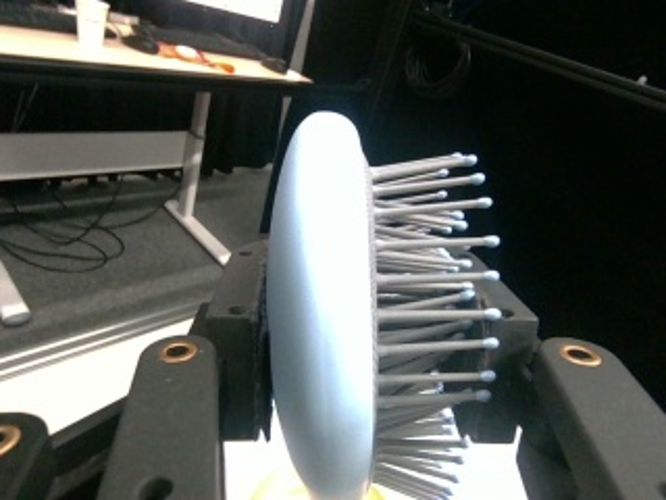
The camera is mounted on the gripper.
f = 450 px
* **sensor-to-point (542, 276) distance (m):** 1.284
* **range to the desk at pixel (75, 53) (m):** 0.924
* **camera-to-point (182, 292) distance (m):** 1.539
